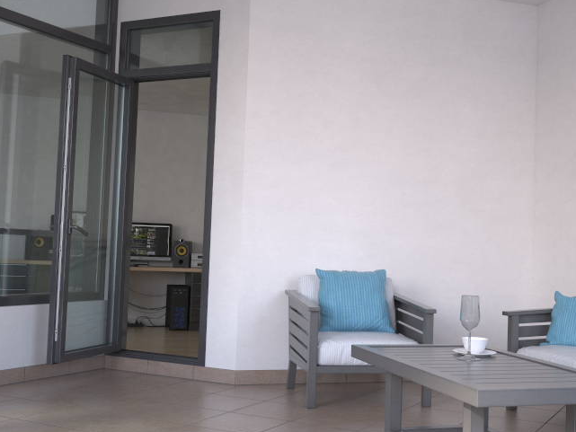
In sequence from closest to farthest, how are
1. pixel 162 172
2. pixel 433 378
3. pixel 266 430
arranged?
pixel 433 378
pixel 266 430
pixel 162 172

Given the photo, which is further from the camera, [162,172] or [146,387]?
[162,172]

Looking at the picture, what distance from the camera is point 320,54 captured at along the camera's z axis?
18.5 feet

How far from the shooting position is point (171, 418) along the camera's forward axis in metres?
4.35

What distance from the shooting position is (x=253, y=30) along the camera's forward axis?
5.52 metres

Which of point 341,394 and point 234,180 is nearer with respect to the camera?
point 341,394

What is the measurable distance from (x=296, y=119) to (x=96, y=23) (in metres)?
1.69

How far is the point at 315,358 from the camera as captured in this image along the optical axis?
4.72 metres

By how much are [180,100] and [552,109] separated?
4.71m

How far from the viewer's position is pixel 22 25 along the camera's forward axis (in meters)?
5.34

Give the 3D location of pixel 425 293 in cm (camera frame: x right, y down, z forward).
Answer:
(101, 57, 581)

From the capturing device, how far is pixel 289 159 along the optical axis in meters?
5.56

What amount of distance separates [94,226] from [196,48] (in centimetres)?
146

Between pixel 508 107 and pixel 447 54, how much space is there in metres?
0.63

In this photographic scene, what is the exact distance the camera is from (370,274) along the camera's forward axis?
529 cm

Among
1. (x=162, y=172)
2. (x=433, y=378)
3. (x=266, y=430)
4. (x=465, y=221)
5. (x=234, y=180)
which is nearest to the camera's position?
(x=433, y=378)

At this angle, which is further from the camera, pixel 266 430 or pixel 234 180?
pixel 234 180

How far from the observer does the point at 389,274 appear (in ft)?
18.8

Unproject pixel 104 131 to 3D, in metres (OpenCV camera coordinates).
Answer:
(-1.30, -0.60, 5.73)

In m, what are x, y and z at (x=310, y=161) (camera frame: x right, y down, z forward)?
(0.16, -0.39, 5.61)

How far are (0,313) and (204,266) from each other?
134cm

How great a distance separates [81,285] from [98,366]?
76 cm

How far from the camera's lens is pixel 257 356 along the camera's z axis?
5.46 meters
